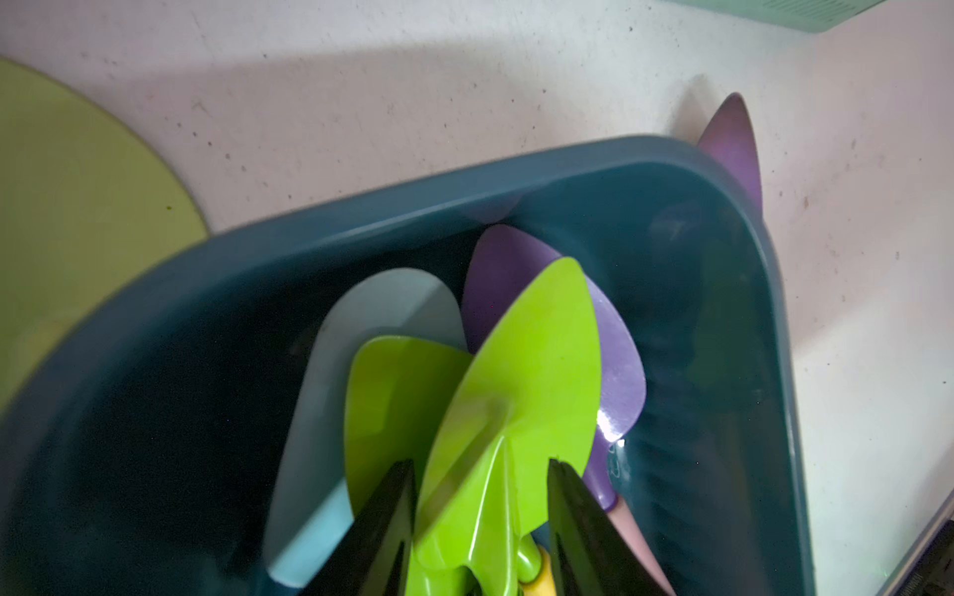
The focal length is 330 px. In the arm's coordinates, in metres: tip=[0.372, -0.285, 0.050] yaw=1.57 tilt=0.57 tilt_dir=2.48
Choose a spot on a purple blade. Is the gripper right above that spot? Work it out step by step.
Purple blade: at (508, 259)
Going straight down, the gripper lands at: (478, 481)
Gap right in the picture: about 0.014 m
Gap up in the picture: about 0.060 m
Picture right, in the arm's axes = (cos(yaw), sin(yaw)) = (cos(1.57), sin(1.57)) = (0.001, 1.000)
Picture up, in the arm's axes = (-sin(yaw), cos(yaw)) = (-1.000, 0.001)
Move = gap right * picture right + gap up * picture up = 0.014 * (0.001, 1.000) + 0.060 * (-1.000, 0.001) = (-0.060, 0.014) m
Goal = tip + move = (0.372, -0.285) + (-0.060, 0.014) = (0.312, -0.271) m
Distance to move = sqrt((-0.060)^2 + 0.014^2) = 0.062 m
Lined up (within 0.02 m)? 0.062 >= 0.02, so no
